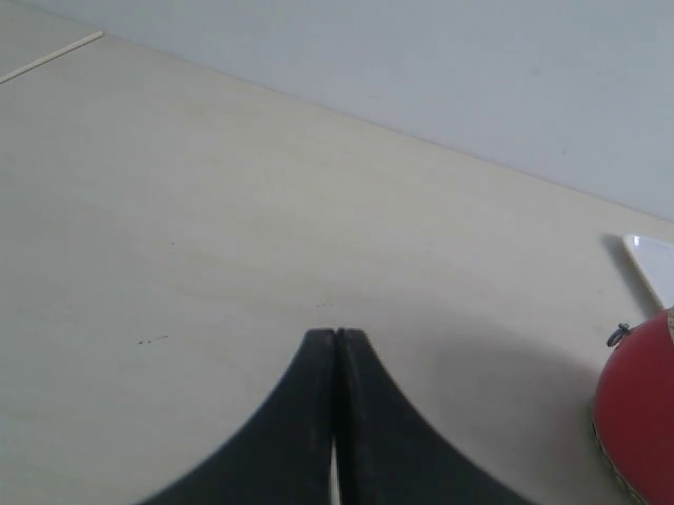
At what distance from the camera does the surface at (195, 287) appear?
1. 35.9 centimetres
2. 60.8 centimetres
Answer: 1. 35.9 centimetres
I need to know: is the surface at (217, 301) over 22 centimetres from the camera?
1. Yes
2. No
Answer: 1. Yes
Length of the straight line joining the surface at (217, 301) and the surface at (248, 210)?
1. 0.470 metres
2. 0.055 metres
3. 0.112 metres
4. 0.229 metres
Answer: 3. 0.112 metres
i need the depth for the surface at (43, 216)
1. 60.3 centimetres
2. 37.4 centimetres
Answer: 2. 37.4 centimetres
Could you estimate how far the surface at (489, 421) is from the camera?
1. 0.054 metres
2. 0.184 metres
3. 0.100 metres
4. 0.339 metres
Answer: 4. 0.339 metres
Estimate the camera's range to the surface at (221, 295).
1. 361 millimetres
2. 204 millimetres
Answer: 1. 361 millimetres
